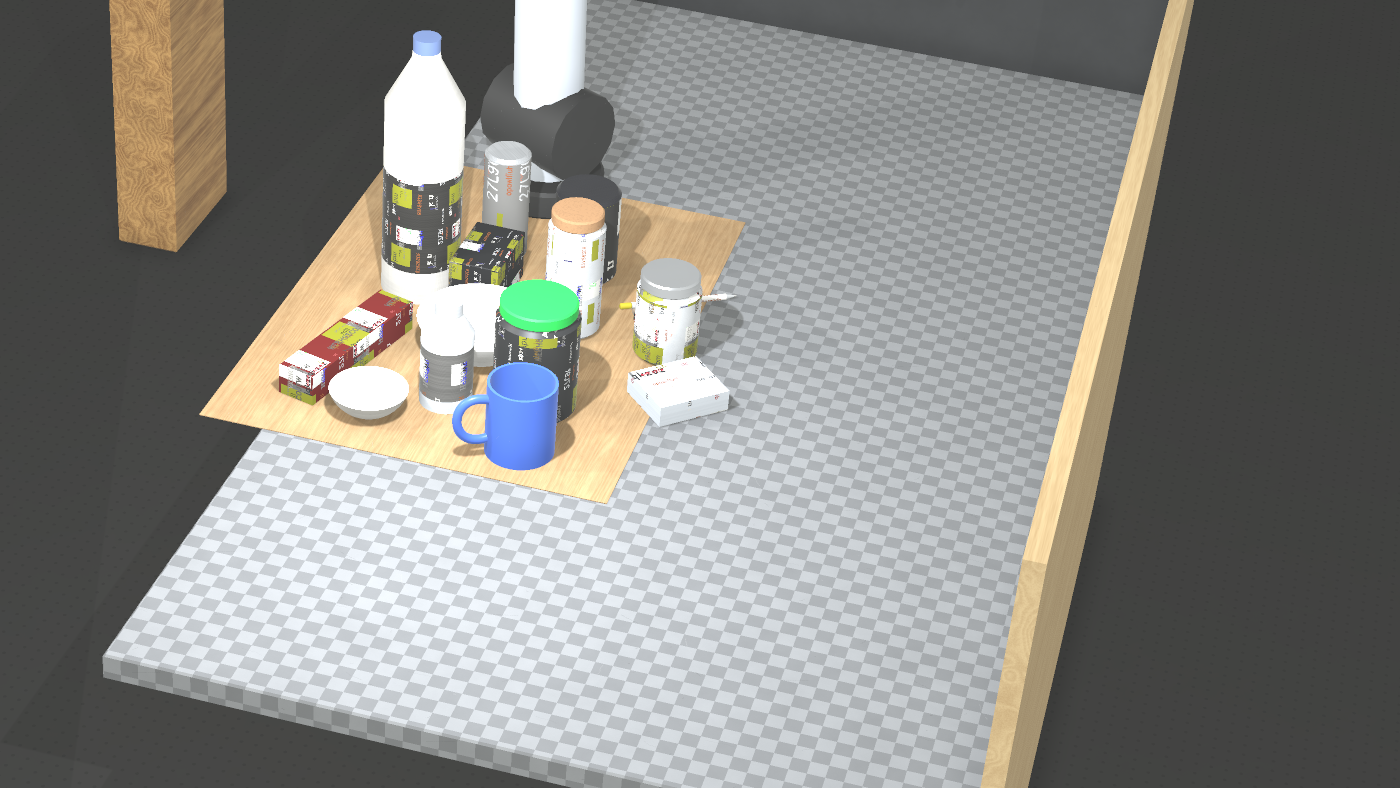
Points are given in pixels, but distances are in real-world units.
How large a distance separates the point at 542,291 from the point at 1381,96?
2.78m

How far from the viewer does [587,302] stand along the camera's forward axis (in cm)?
302.3

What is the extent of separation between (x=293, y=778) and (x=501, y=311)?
83.9cm

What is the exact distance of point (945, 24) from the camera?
3677mm

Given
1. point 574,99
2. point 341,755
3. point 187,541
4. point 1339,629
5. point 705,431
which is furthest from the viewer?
point 1339,629

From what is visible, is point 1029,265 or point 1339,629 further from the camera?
point 1339,629

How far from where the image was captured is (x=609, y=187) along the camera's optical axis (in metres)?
3.12

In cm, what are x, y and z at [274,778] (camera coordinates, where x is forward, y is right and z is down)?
(340.3, -52.5, 47.4)

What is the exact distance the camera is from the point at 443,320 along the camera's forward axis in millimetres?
2865

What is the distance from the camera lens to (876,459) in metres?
2.91

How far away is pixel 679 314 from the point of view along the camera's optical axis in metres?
2.98

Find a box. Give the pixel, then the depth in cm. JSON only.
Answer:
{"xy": [677, 391], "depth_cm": 293.8}

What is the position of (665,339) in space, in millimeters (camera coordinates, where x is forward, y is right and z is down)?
(2996, -37, -59)

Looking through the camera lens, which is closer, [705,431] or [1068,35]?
[705,431]

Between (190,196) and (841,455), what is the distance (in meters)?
1.81

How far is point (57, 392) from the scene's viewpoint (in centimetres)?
405.0

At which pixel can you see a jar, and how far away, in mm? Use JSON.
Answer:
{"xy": [667, 311], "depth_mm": 2976}

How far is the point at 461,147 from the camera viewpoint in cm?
301.0

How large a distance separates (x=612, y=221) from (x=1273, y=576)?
1.30m
